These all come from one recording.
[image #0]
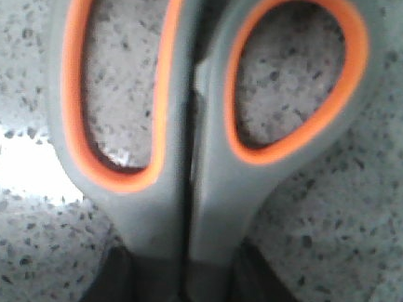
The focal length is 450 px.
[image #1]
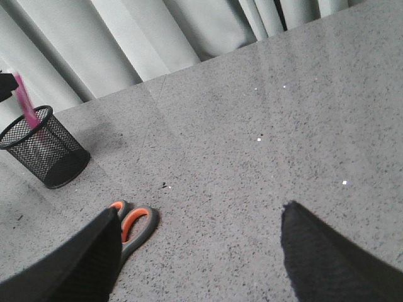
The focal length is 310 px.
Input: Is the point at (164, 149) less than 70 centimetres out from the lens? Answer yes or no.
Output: yes
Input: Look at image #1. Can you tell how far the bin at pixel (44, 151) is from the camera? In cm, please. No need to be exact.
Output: 45 centimetres
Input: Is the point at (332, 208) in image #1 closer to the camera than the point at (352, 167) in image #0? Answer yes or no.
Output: no
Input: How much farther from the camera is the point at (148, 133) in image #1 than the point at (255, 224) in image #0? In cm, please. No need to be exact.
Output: 37 centimetres
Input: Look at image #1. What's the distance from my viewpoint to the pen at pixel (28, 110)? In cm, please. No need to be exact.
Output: 45 centimetres
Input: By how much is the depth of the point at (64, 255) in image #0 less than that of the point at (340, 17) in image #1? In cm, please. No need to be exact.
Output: 39 centimetres
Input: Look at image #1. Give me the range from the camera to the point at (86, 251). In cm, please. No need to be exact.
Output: 8 centimetres
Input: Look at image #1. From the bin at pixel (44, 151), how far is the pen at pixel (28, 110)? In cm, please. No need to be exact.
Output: 7 centimetres
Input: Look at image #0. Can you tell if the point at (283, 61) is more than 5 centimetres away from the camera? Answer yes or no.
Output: yes
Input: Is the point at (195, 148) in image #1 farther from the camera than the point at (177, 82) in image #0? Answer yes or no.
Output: yes
